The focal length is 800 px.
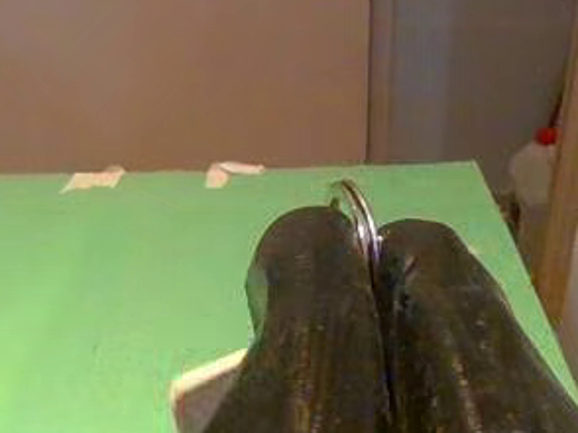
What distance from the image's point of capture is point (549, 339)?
501 mm

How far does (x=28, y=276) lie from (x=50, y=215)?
3.54 inches

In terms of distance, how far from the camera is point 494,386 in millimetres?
63

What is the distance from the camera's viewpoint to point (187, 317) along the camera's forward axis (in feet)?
1.720

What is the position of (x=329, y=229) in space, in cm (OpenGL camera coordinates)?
(0.5, -0.1, -8.9)

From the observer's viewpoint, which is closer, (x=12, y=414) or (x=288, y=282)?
(x=288, y=282)

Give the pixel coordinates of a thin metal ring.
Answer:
[358,209]

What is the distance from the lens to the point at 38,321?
0.531m

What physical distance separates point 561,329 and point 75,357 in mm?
330

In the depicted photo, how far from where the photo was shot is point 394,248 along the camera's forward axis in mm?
86

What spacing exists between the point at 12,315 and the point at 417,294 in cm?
50.8

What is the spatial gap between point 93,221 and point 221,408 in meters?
0.601

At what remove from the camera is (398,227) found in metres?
0.093

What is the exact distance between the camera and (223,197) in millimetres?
670

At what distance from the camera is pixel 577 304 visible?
533mm

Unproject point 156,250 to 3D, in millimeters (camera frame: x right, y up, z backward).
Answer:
(-99, -26, -602)
